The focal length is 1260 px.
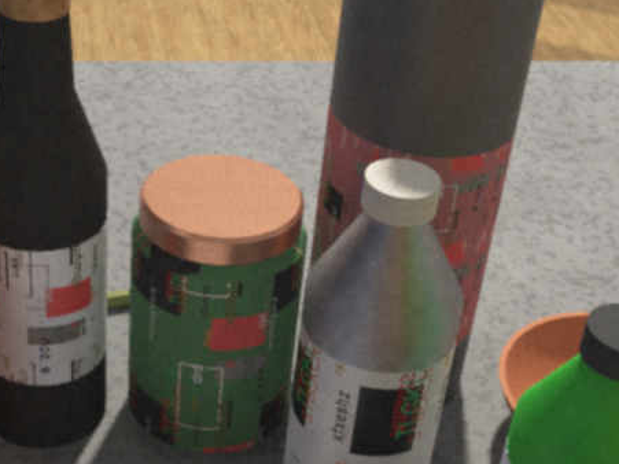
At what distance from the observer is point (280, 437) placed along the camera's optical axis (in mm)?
623

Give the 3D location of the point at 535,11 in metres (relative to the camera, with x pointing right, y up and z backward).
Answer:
(0.096, 0.093, -0.542)

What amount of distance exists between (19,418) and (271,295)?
13.7 cm

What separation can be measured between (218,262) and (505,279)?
26.8 centimetres

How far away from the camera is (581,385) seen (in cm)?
45.9

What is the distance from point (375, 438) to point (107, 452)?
148 millimetres

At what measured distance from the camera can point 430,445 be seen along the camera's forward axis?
0.550 m

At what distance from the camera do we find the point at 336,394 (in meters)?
0.518

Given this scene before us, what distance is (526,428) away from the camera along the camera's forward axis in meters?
0.472

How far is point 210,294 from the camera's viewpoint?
21.59 inches

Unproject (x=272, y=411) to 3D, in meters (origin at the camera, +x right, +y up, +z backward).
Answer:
(-0.018, -0.087, -0.606)

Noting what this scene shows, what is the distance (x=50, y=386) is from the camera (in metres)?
0.579

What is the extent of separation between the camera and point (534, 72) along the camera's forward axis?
39.64 inches
